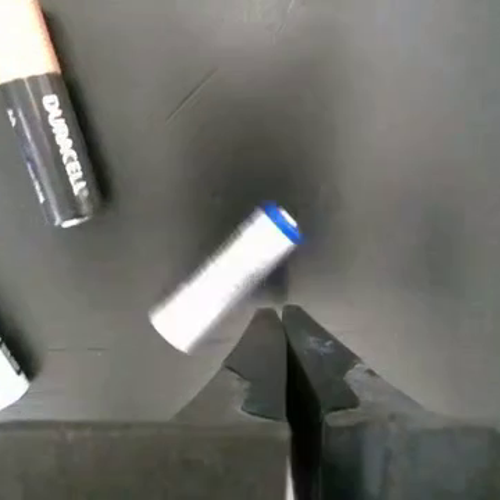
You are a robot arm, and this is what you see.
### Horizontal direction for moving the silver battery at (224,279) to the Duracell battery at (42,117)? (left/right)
left

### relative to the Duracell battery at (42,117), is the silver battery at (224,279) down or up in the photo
down

